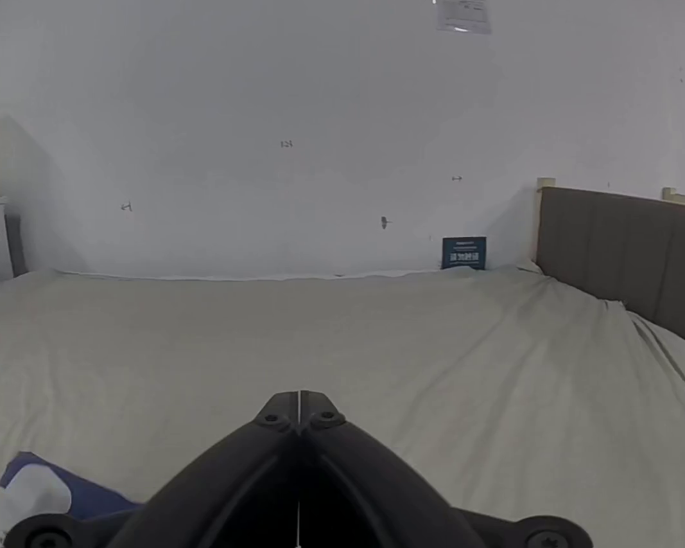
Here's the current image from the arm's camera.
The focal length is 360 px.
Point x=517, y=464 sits 409 millimetres from the camera.
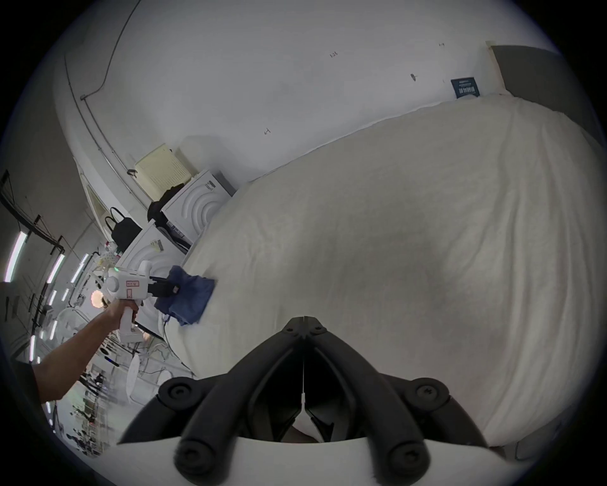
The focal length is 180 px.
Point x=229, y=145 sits 1215 millimetres from the camera.
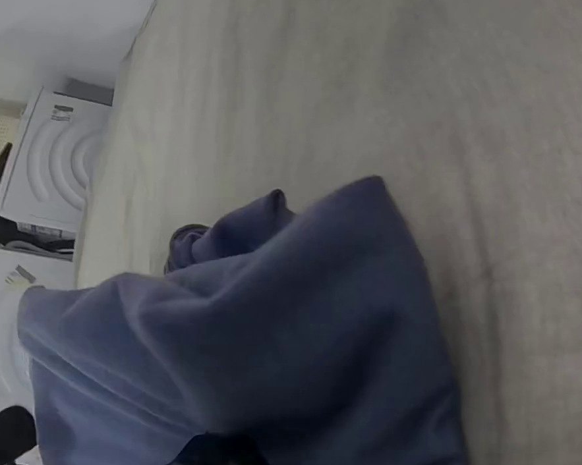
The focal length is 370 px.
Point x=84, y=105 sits 1253 millimetres from the camera.
